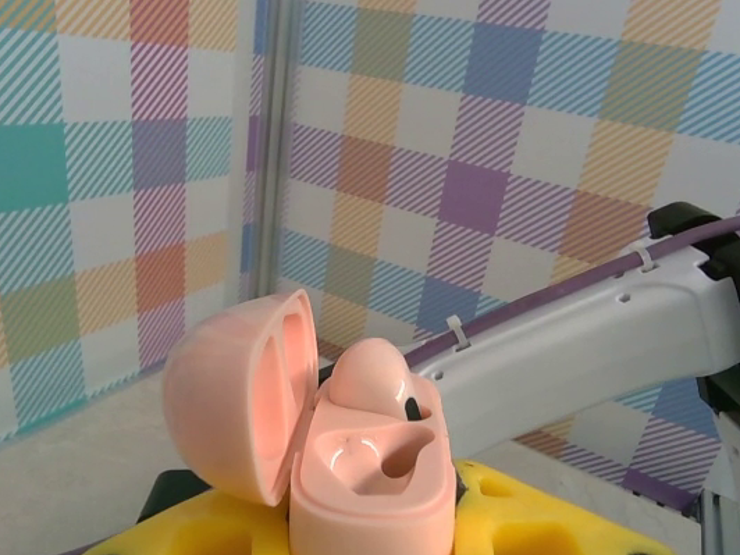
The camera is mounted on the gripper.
Give me the range from the camera to the pink charging case at pixel (370, 512).
a) 1.6 in b) 2.3 in

b)

Compute the depth of pixel (625, 463) in camera coordinates.
a) 6.3 in b) 2.9 in c) 13.6 in d) 29.5 in

d)

Distance between the pink charging case at pixel (370, 512) and pixel (654, 135) please
a) 27.4 in b) 9.2 in c) 15.8 in

a)

Give the depth of the pink earbud at pixel (376, 373) relative to the camera.
a) 0.8 in b) 1.6 in c) 3.3 in

c)

Please estimate how far pixel (470, 294) lies from the lid at pixel (230, 394).
a) 29.9 in b) 15.7 in

a)

